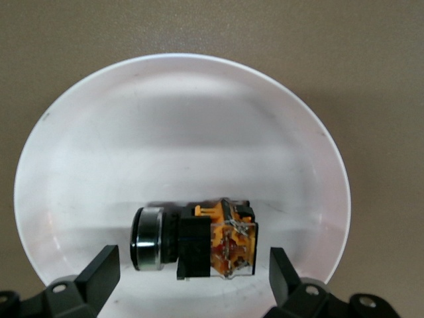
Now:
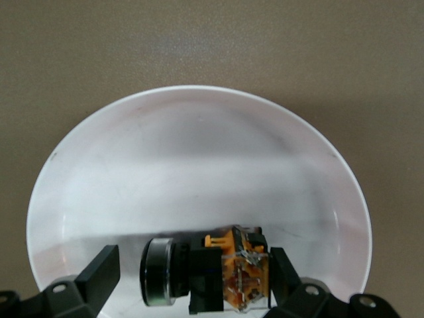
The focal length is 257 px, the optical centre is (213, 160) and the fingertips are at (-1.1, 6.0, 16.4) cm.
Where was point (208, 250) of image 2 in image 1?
[198, 219]
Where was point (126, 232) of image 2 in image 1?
[117, 200]
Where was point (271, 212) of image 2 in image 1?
[259, 186]
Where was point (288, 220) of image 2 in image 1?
[274, 195]
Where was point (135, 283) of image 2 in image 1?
[125, 247]
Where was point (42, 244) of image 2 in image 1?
[30, 207]
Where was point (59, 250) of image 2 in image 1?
[46, 214]
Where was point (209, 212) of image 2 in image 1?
[199, 183]
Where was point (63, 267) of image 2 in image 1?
[50, 231]
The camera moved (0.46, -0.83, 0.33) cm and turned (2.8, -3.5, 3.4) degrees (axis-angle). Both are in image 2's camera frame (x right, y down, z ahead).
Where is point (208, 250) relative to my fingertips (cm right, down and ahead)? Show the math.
Same point in image 1: (198, 219)
Lens distortion: small
Without the rotation = (198, 219) rotated by (-2.8, 3.5, -3.4) degrees = (218, 233)
Disparity in y = 233 - 250 = -17 px
Pixels from centre = 233 - 160 = 73 px
Depth = (focal length * move down - pixels from centre * move ahead) / disparity = (257 * (-0.83) - 73 * 0.33) / (-17) = (-213.31 - 24.09) / (-17) = -237.4 / (-17) = 14.0 cm
Right of the camera = (x - centre x) * depth / focal length = (208 - 213) * 14.0 / 257 = -0.3 cm
Down from the camera = (y - centre y) * depth / focal length = (250 - 160) * 14.0 / 257 = 4.9 cm
Offset = (right, down, depth) - fingertips = (-0.3, 4.9, 14.0) - (-1.1, 6.0, 16.4) = (0.8, -1.1, -2.4) cm
Would closing now pinch that exact spot? maybe
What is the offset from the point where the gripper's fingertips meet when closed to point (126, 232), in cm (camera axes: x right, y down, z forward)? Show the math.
Same point in image 1: (117, 200)
Lens distortion: small
Without the rotation = (117, 200) rotated by (-2.8, 3.5, -3.4) degrees = (137, 217)
Disparity in y = 217 - 232 = -15 px
Pixels from centre = 217 - 160 = 57 px
Depth = (focal length * move down - pixels from centre * move ahead) / disparity = (257 * (-0.83) - 57 * 0.33) / (-15) = (-213.31 - 18.81) / (-15) = -232.12 / (-15) = 15.5 cm
Right of the camera = (x - centre x) * depth / focal length = (126 - 213) * 15.5 / 257 = -5.2 cm
Down from the camera = (y - centre y) * depth / focal length = (232 - 160) * 15.5 / 257 = 4.3 cm
Offset = (right, down, depth) - fingertips = (-5.2, 4.3, 15.5) - (-1.1, 6.0, 16.4) = (-4.1, -1.7, -0.9) cm
Would closing now pinch that exact spot? maybe
